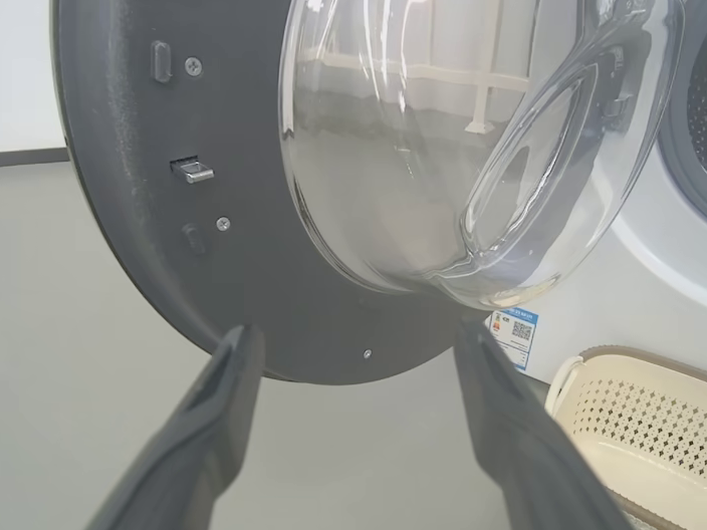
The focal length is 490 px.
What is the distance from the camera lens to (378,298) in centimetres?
34.4

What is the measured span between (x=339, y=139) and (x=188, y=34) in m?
0.086

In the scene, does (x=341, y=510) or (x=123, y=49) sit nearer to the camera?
(x=123, y=49)

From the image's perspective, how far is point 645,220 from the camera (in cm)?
51.4

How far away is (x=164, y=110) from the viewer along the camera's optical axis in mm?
198

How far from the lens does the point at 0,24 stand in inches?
47.43

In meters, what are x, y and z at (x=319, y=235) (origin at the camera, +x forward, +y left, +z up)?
(0.284, 0.019, 0.017)

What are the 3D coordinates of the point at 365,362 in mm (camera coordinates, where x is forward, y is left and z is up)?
(363, -9, -72)

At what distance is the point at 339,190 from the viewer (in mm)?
265

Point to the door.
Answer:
(453,99)

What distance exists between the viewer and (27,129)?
4.425 feet

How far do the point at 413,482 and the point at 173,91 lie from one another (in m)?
0.529

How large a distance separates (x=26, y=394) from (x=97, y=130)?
65.8 centimetres

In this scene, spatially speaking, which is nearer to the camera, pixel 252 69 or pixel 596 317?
pixel 252 69

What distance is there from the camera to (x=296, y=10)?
0.221 meters

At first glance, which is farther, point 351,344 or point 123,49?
point 351,344

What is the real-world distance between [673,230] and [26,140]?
1.535m

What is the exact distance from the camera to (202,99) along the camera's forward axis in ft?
0.680
